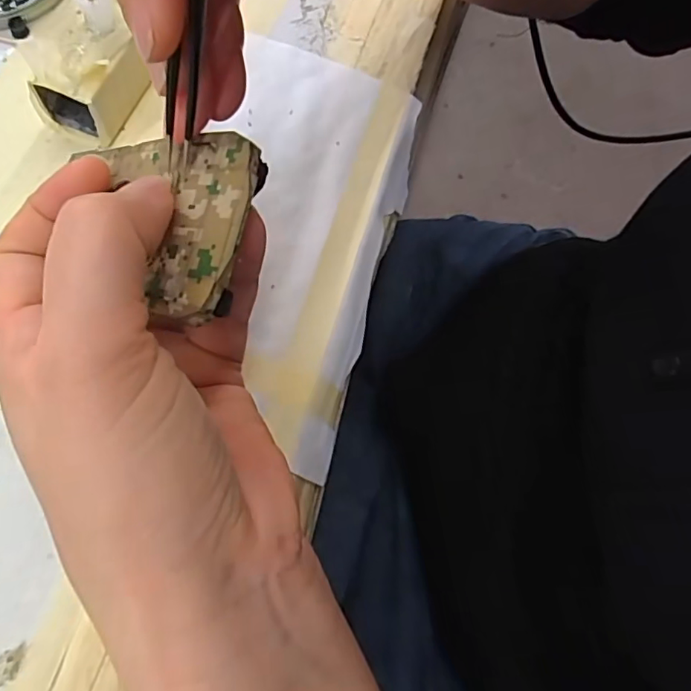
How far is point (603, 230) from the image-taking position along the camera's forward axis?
1159 millimetres

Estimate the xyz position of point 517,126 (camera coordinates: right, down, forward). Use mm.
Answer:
(358, -481, 1137)

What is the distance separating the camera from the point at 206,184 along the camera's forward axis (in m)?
0.131

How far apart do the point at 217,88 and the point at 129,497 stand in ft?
0.335

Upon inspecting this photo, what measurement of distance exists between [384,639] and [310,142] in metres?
0.278

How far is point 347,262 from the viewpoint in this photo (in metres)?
0.233

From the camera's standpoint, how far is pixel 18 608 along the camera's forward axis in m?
0.185

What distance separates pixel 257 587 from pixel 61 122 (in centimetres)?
21.3

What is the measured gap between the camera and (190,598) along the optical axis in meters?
0.116

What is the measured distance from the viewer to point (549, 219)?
1.160m

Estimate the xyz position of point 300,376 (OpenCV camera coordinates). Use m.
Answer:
(-0.019, 0.009, 0.214)

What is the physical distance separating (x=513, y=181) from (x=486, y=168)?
0.063 meters

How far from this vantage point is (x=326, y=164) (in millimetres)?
240

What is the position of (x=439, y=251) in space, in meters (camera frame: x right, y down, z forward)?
(0.069, -0.078, 0.414)

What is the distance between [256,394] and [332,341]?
0.129ft

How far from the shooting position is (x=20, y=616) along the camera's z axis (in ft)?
0.607

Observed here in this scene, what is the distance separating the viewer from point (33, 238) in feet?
0.491
